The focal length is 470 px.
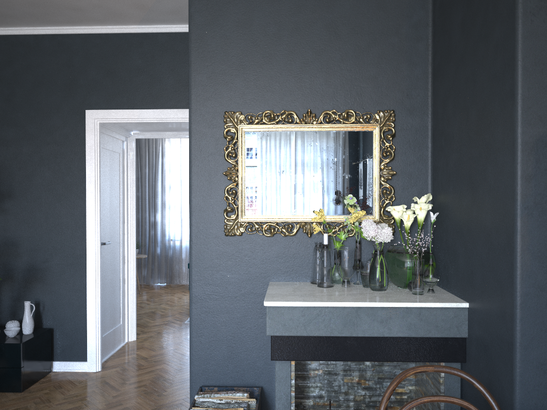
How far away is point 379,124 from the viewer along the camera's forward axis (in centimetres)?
287

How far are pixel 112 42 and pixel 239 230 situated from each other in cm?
231

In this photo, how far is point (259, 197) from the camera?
2923 millimetres

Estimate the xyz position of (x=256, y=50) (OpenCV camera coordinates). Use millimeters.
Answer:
(-108, -1001, 2934)

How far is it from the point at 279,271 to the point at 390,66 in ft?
4.70

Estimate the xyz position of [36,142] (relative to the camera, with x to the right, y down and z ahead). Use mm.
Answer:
(-2081, -616, 4151)

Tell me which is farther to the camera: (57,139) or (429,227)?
(57,139)

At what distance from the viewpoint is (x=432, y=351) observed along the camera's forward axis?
234 cm

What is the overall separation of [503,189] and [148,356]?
3.70 metres

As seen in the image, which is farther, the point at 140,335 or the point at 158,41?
the point at 140,335

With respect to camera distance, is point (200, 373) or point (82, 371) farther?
point (82, 371)

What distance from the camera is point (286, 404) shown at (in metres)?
2.40

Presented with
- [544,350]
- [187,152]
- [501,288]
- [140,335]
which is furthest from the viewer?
[187,152]

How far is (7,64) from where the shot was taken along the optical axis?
415cm

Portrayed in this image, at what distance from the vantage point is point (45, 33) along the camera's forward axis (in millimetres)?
4126

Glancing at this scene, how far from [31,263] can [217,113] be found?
7.91 feet

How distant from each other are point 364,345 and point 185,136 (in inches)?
133

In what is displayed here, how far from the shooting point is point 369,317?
2.33 m

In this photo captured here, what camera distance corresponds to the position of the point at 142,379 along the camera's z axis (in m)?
3.93

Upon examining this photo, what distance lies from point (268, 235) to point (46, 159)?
239 cm

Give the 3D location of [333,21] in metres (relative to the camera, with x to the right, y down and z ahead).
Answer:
(0.37, -1.18, 2.91)

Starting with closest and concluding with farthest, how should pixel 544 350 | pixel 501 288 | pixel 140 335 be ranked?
1. pixel 544 350
2. pixel 501 288
3. pixel 140 335

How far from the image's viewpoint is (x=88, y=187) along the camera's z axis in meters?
4.10
